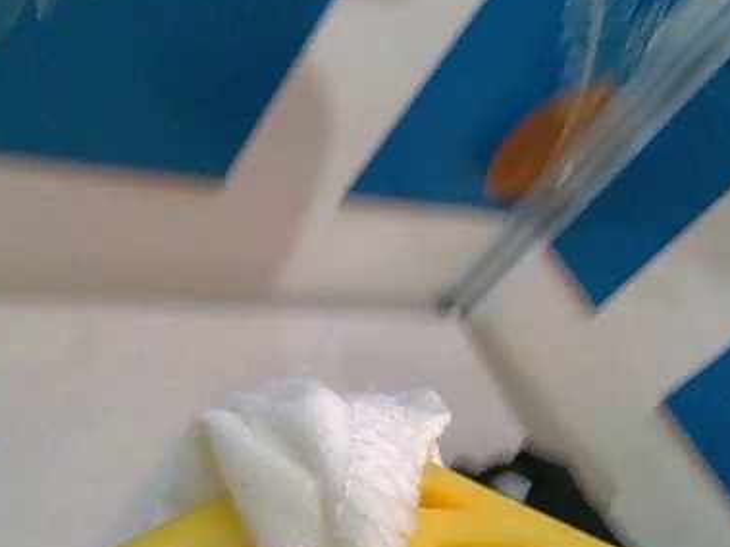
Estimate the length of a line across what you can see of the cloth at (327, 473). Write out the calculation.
True span ≈ 2.5 cm
Edges: (194, 424), (416, 507)
Span in pixels = sqrt((416 - 194)^2 + (507 - 424)^2) = 237 px
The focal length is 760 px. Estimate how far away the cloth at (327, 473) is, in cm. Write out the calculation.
Depth = focal length * true span / span in pixels = 760 * 2.5 / 237 = 8.0 cm
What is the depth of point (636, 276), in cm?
78.0
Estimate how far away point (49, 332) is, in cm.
58.5
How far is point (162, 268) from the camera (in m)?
0.666
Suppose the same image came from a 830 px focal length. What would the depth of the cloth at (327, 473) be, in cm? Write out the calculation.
Depth = focal length * true span / span in pixels = 830 * 2.5 / 237 = 8.8 cm
